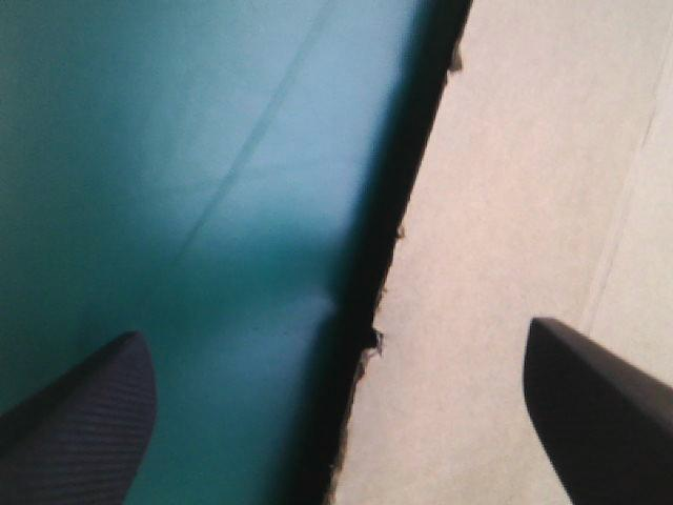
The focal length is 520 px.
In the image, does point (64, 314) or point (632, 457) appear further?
point (64, 314)

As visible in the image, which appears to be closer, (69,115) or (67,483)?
(67,483)

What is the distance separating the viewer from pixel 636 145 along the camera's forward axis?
206mm

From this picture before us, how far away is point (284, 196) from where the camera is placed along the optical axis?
15.5 cm

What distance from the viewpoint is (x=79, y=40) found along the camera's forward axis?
131 mm

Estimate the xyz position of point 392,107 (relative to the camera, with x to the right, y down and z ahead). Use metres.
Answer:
(0.019, -0.038, 0.165)

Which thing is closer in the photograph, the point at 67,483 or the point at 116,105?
the point at 67,483

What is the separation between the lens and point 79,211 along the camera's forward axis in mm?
133

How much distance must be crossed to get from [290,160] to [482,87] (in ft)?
0.221

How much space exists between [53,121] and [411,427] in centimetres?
14.1

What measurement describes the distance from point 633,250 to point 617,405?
0.153 meters

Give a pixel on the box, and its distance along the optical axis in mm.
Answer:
[526, 189], 184 mm

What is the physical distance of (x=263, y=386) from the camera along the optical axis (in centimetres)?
15.8

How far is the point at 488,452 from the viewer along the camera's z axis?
191 millimetres

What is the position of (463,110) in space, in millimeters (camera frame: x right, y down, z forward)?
(42, -37, 167)

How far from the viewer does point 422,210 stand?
0.166 metres

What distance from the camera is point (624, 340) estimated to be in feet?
0.724

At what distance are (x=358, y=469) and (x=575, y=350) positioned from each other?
3.72 inches
